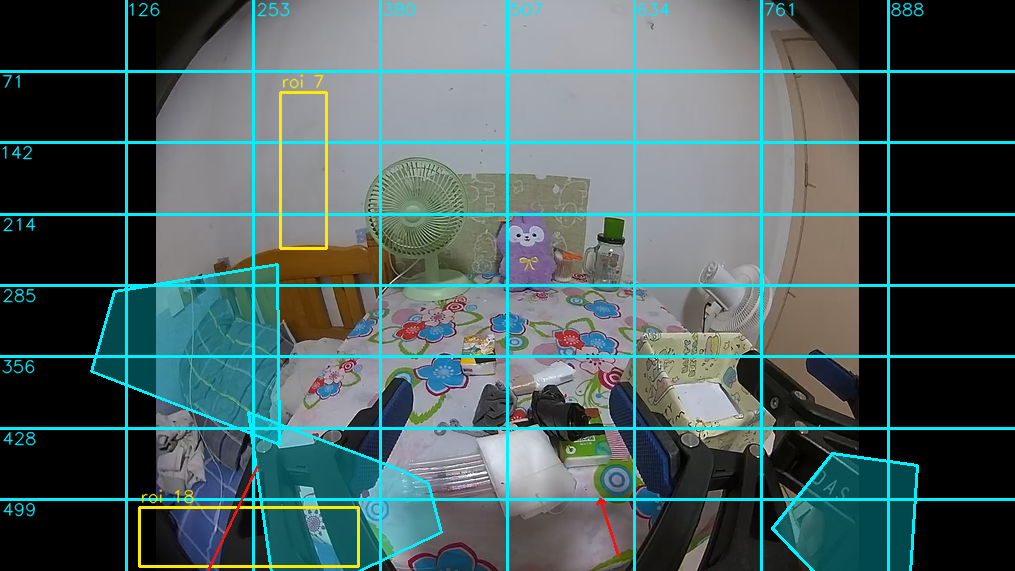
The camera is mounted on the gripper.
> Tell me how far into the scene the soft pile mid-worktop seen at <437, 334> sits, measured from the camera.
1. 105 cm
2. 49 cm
2
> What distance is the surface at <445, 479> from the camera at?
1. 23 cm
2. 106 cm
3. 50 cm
1
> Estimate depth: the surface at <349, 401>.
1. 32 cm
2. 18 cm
1
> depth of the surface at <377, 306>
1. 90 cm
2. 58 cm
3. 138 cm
2
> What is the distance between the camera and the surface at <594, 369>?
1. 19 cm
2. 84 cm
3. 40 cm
3
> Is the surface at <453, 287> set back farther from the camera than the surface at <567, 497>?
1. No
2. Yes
2
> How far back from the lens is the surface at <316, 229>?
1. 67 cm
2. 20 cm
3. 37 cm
1
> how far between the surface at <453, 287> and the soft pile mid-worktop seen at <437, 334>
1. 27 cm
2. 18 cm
2
